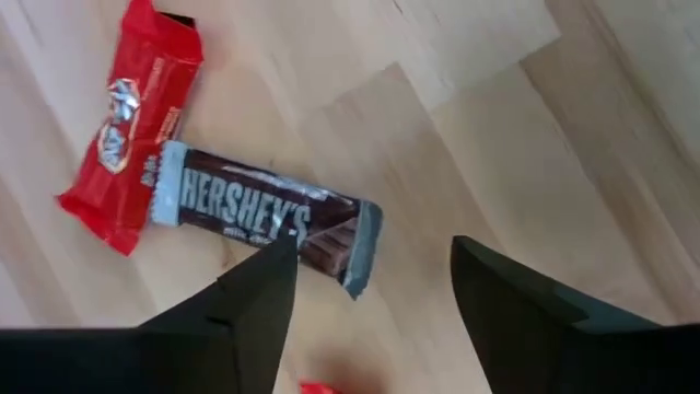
Question: If you cut the picture in two and binned the half with the red bar at (130,120), which half, right or left, did you bin?
Answer: Left

Question: Asked which side of the red bar at (130,120) the dark brown bar at (266,217) is on, which answer would be a lie, right or left?
Answer: Left

